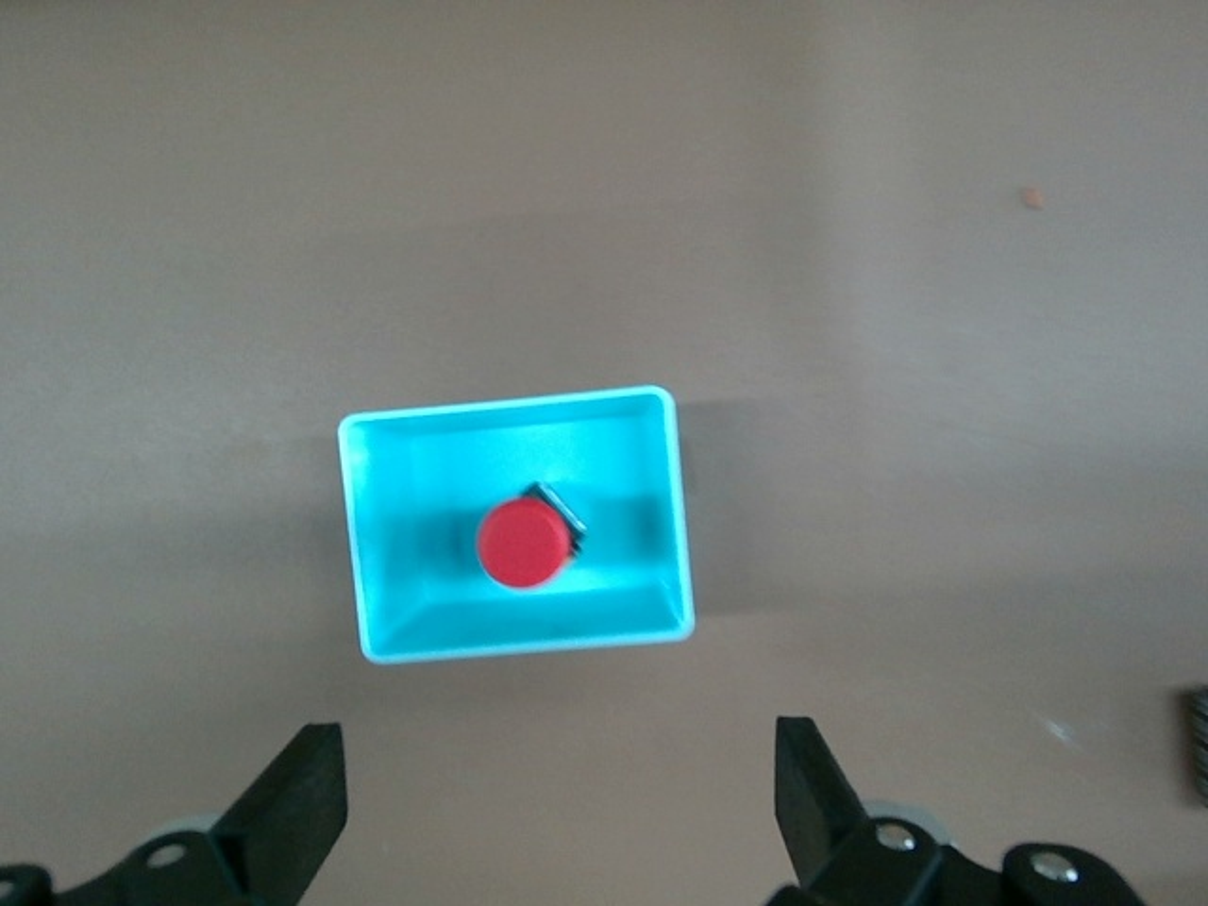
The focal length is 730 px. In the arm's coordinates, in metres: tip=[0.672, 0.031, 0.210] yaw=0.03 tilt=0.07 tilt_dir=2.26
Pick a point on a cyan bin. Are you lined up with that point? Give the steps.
Cyan bin: at (378, 567)
Where the gripper would land: (608, 563)
Gap right in the image ≈ -0.103 m
Gap up in the image ≈ 0.010 m
Image right, in the arm's axes = (cos(yaw), sin(yaw)) = (cos(0.03), sin(0.03)) = (1.000, 0.030)
Image up, in the arm's axes = (-sin(yaw), cos(yaw)) = (-0.030, 1.000)
Move = gap right × image right + gap up × image up = -0.103 × (1.000, 0.030) + 0.010 × (-0.030, 1.000) = (-0.103, 0.007) m
Goal = tip + move = (0.672, 0.031) + (-0.103, 0.007) = (0.569, 0.038) m
Distance to move = √((-0.103)² + 0.007²) = 0.103 m
Lined up (within 0.02 m)? 0.103 ≥ 0.02, so no
